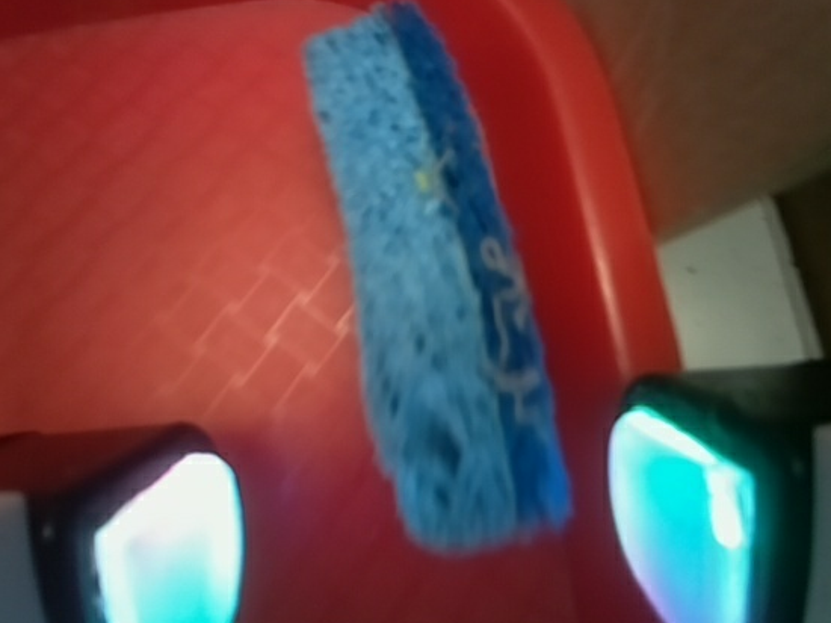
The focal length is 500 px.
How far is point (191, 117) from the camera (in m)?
0.09
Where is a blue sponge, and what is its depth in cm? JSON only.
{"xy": [438, 286], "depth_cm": 5.8}
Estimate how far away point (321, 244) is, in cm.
8.7
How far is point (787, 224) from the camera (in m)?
0.10
